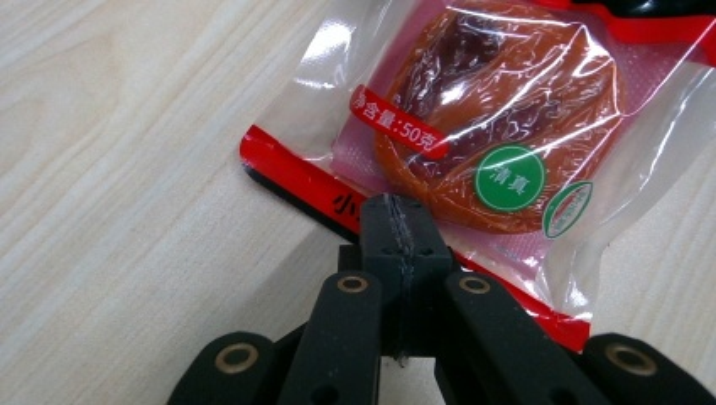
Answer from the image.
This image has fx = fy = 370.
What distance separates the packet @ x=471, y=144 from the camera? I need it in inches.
3.9

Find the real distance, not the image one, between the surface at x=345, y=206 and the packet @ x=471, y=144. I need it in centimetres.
4.0

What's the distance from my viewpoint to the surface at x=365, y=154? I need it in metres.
0.095

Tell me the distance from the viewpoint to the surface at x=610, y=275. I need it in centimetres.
11.9

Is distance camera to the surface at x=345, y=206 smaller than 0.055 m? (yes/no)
No.

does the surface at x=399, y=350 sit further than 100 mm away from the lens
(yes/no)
No.

